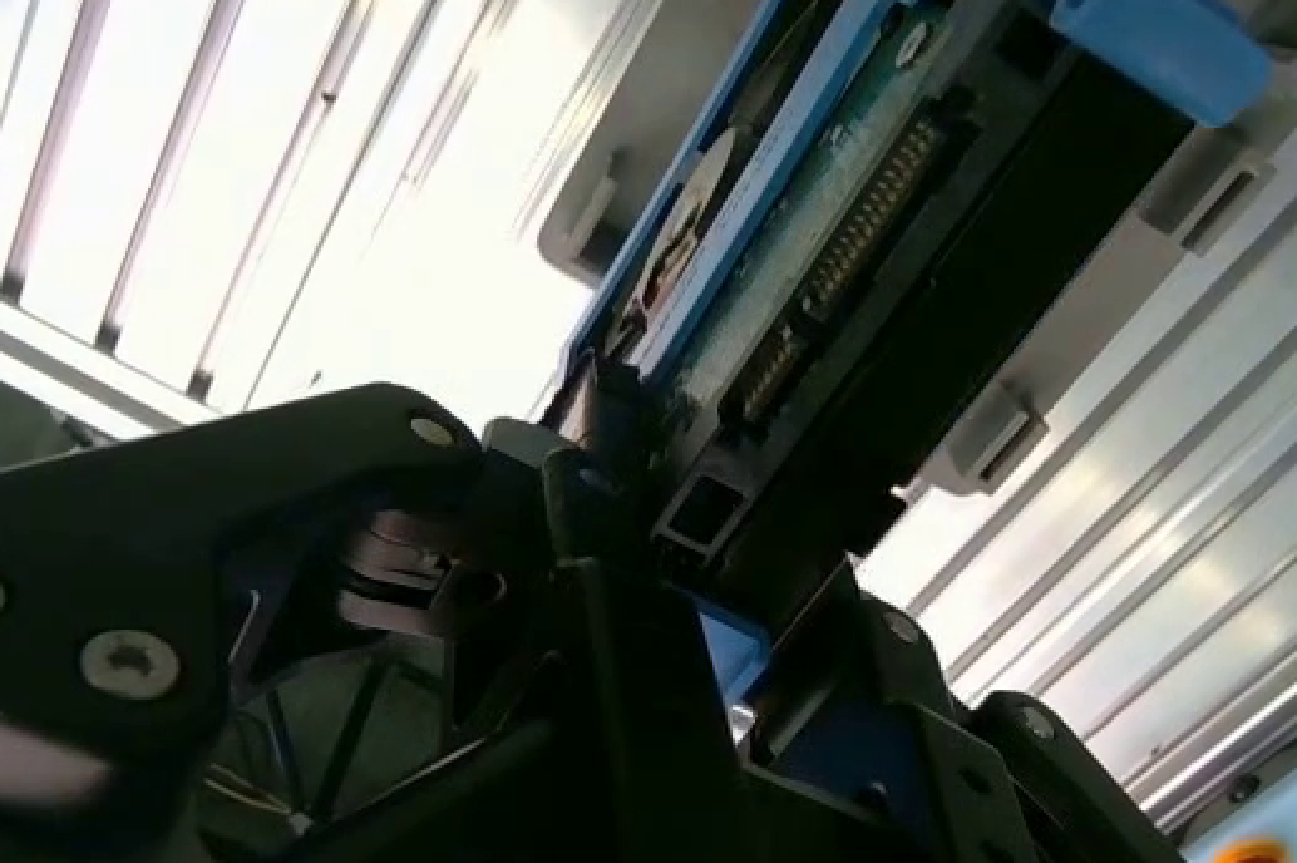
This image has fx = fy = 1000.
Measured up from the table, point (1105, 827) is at 30.3cm.
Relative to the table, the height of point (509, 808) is 32.6cm.
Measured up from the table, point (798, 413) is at 27.6cm.
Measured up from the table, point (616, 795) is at 32.7cm.
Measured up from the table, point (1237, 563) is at 0.0cm.
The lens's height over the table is 38.0cm.
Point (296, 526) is 30.3cm above the table.
